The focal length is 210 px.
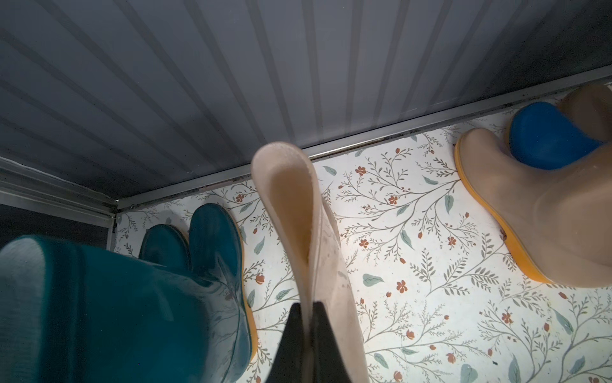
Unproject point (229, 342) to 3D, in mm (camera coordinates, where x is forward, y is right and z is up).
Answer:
(244, -87, -162)

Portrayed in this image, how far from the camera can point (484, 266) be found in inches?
12.86

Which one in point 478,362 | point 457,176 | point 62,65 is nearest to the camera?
point 62,65

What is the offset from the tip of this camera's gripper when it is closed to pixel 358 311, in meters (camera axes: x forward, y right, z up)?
(0.230, 0.081, -0.122)

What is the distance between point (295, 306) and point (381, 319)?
0.291 m

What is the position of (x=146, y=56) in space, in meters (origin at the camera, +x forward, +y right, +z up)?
(0.236, -0.175, 0.138)

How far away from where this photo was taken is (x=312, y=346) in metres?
0.075

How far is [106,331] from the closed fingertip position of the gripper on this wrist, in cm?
12.6

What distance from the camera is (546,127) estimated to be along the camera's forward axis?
340mm

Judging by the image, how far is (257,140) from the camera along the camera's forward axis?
1.324 ft

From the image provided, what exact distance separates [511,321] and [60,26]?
0.613m

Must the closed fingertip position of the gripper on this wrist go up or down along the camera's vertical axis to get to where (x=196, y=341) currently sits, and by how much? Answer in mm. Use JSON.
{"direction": "down", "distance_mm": 73}

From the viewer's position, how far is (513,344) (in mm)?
292

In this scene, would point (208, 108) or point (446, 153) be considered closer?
point (208, 108)

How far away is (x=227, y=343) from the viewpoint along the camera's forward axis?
239 mm

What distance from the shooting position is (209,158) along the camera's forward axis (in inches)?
16.49

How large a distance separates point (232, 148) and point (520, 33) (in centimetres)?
49.0

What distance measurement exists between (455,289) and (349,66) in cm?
34.5

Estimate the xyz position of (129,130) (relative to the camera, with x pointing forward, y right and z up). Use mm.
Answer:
(318, -262, 84)

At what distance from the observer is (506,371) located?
0.284 metres

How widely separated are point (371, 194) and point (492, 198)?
0.583ft

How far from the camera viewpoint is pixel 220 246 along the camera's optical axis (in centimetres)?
33.5

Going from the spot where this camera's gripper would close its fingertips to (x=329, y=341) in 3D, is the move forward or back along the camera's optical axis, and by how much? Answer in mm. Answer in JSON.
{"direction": "back", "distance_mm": 25}

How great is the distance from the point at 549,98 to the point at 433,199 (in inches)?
12.00

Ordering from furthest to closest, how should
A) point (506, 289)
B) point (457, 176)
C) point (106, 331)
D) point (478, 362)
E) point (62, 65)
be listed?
1. point (457, 176)
2. point (506, 289)
3. point (478, 362)
4. point (62, 65)
5. point (106, 331)

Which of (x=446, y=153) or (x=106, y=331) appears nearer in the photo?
(x=106, y=331)
